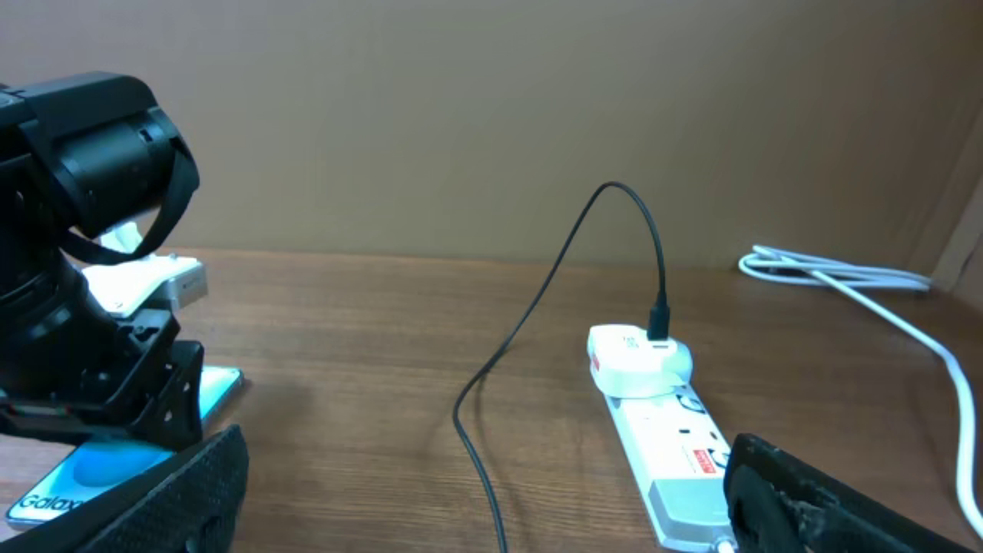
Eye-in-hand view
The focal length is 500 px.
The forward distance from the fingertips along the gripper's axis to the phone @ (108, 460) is 15.6 cm.
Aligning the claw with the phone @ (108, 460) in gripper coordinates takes 23.5 cm left and 15.9 cm down.
